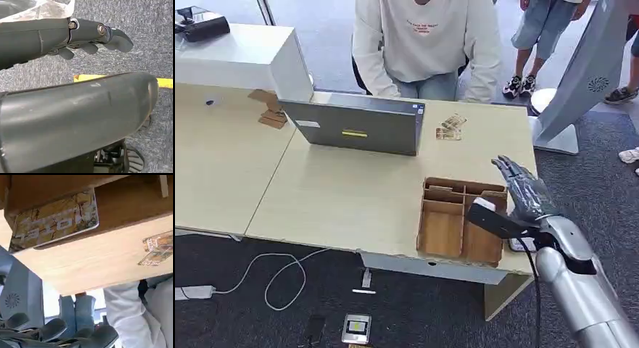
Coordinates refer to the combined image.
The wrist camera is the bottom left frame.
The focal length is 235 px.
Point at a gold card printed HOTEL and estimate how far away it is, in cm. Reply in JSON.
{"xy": [56, 220], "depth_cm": 13.7}
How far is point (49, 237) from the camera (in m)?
0.13
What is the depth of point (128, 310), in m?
0.69
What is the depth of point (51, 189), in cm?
15.4
